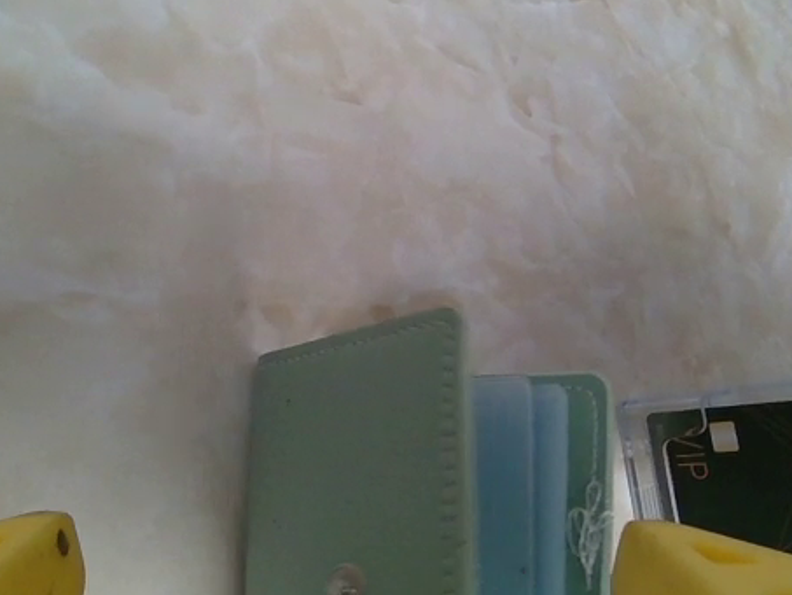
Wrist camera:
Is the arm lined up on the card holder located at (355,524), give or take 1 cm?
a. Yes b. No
b
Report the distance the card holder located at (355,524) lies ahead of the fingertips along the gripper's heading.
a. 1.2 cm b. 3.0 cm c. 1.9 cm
b
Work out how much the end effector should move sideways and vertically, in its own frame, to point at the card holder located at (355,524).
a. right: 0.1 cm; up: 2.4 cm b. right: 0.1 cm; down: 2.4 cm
b
